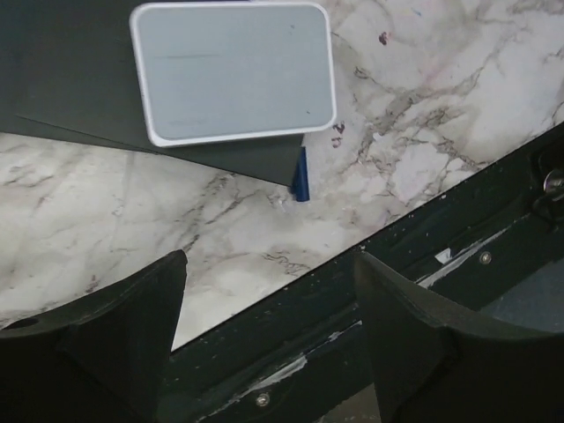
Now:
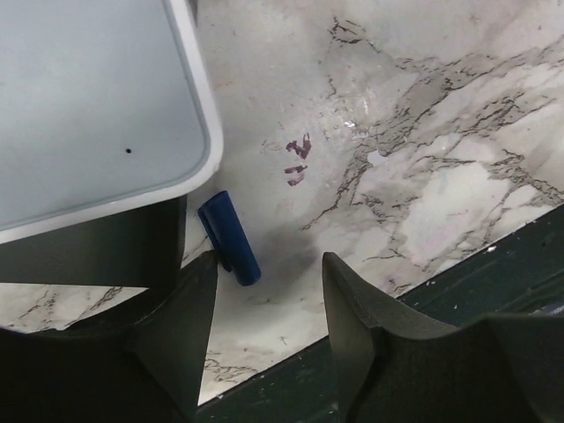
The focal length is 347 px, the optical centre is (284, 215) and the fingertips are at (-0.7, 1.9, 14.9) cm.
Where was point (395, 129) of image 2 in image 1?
[386, 121]
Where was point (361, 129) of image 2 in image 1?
[369, 120]
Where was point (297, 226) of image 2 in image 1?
[336, 171]
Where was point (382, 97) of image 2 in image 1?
[379, 105]
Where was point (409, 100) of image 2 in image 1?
[392, 107]
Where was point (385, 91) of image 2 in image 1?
[380, 102]
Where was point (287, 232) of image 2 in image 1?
[331, 174]
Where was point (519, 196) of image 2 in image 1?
[454, 164]
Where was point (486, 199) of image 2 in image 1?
[436, 164]
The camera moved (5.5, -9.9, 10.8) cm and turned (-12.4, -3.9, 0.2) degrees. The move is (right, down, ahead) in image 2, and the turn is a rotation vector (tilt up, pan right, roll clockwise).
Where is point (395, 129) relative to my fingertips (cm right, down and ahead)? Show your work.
Same point in image 1: (386, 121)
Lens distortion: small
With the camera's turn undone = (386, 121) rotated by (12.4, 3.9, -0.2) degrees = (422, 30)
Shift in y = 30 - 129 = -99 px
Pixels from centre = 30 - 215 = -185 px
Depth = (focal length * move down - pixels from centre * move ahead) / shift = (347 * (-9.9) - (-185) * 10.8) / (-99) = (-3435.3 - (-1998)) / (-99) = -1437.3 / (-99) = 14.5 cm
Right of the camera = (x - centre x) * depth / focal length = (395 - 284) * 14.5 / 347 = 4.6 cm
Down from the camera = (y - centre y) * depth / focal length = (129 - 215) * 14.5 / 347 = -3.6 cm
From the fingertips = (right, down, depth) - fingertips = (4.6, -3.6, 14.5) - (-0.7, 1.9, 14.9) = (5.3, -5.5, -0.4) cm
Would the fingertips close on that exact spot? no
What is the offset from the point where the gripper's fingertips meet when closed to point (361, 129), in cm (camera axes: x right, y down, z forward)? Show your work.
Same point in image 1: (369, 120)
Lens distortion: small
With the camera's turn undone = (369, 120) rotated by (12.4, 3.9, -0.2) degrees = (403, 29)
Shift in y = 29 - 129 = -100 px
Pixels from centre = 29 - 215 = -186 px
Depth = (focal length * move down - pixels from centre * move ahead) / shift = (347 * (-9.9) - (-186) * 10.8) / (-100) = (-3435.3 - (-2008.8)) / (-100) = -1426.5 / (-100) = 14.3 cm
Right of the camera = (x - centre x) * depth / focal length = (361 - 284) * 14.3 / 347 = 3.2 cm
Down from the camera = (y - centre y) * depth / focal length = (129 - 215) * 14.3 / 347 = -3.5 cm
From the fingertips = (right, down, depth) - fingertips = (3.2, -3.5, 14.3) - (-0.7, 1.9, 14.9) = (3.9, -5.4, -0.6) cm
Would the fingertips close on that exact spot? no
